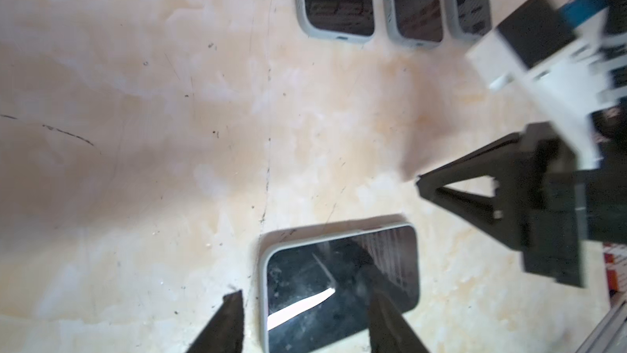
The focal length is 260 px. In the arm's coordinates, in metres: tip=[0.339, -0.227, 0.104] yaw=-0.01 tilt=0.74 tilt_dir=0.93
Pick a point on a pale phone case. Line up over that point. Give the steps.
Pale phone case: at (262, 291)
Spot straight below the gripper: (238, 254)
Gap right in the image ≈ 0.015 m
Gap up in the image ≈ -0.023 m
Image right, in the arm's axes = (cos(yaw), sin(yaw)) = (cos(-0.01), sin(-0.01)) = (1.000, -0.010)
Image up, in the arm's axes = (-sin(yaw), cos(yaw)) = (0.010, 1.000)
Move = gap right · image right + gap up · image up = 0.015 · (1.000, -0.010) + (-0.023) · (0.010, 1.000) = (0.015, -0.023) m
Goal = tip + move = (0.339, -0.227) + (0.015, -0.023) = (0.354, -0.250) m
Distance to move = √(0.015² + (-0.023)²) = 0.027 m
Lined up already (within 0.02 m)? 0.027 ≥ 0.02, so no
